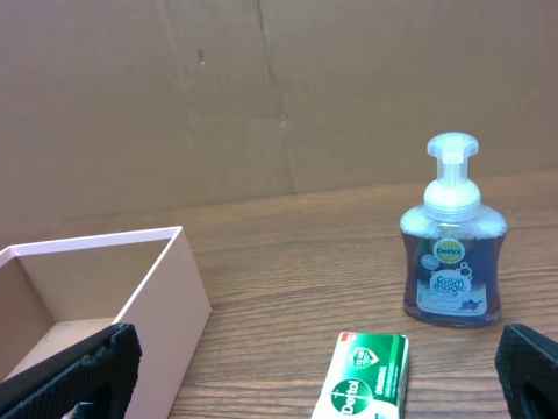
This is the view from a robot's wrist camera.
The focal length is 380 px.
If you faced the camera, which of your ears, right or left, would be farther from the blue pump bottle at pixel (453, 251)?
right

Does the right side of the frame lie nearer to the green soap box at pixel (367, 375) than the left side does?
yes

